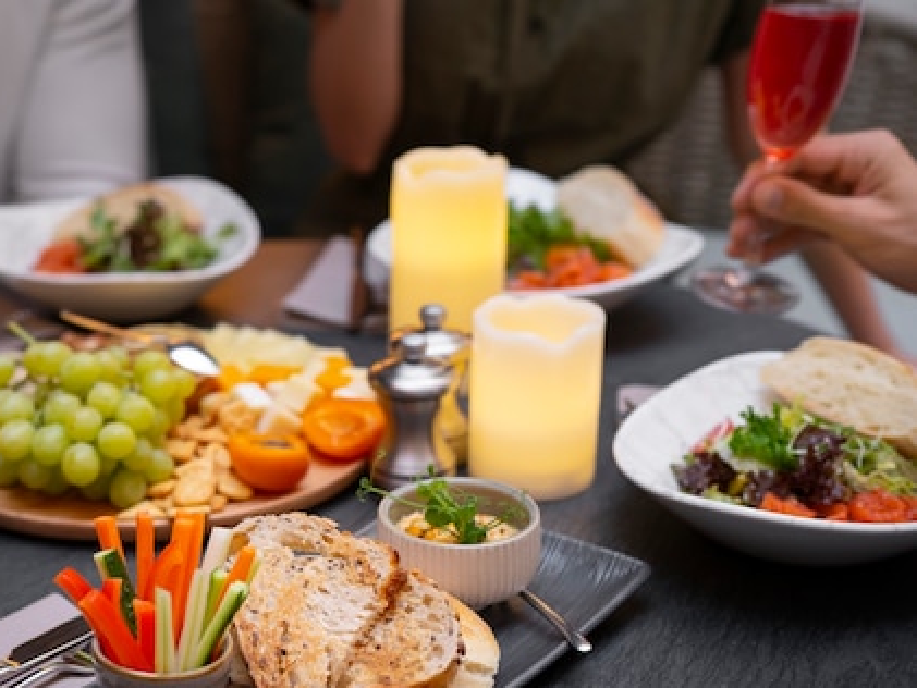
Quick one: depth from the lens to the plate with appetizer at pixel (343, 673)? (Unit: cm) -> 91.9 cm from the camera.
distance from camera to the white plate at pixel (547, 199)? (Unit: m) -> That's 1.580 m.
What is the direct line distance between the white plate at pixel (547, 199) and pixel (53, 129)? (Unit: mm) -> That's roughly 566 mm.
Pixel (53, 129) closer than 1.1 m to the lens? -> no
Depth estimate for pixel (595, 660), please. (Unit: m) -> It's about 0.986 m away.
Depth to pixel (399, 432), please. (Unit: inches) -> 45.4 in, roughly.
